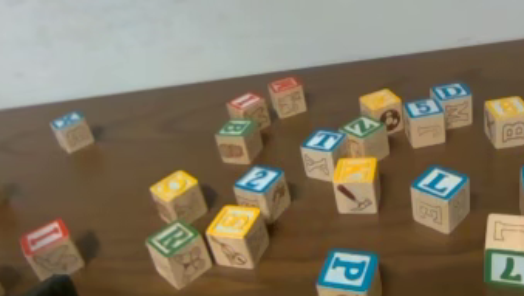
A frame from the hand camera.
**Question:** To get the green block at [510, 265] out of the picture by the shortest sideways route, do I slide it right or left?
**Answer:** Right

**Question:** In image terms, which way, right or left, should the gripper shift to go from the yellow-topped cube at [356, 175] over to the green-faced cube at [176, 247]?
**Answer:** Left

**Question:** If the gripper ignored the item closer to the image's bottom edge, which of the yellow-topped cube at [356, 175] or the green block at [510, 265] would it pick?
**Answer:** The yellow-topped cube

**Question:** Is it false that the yellow-topped cube at [356, 175] sits left of the photo's centre?
**Answer:** Yes

**Question:** For the green-faced cube at [176, 247] to be kept by the crop, which half of the frame should be trimmed off, left or right?
**Answer:** Right

**Question:** Reading the photo row by row from the bottom, which of the yellow-topped cube at [356, 175] or the green-faced cube at [176, 247] would you reach first?
**Answer:** The green-faced cube

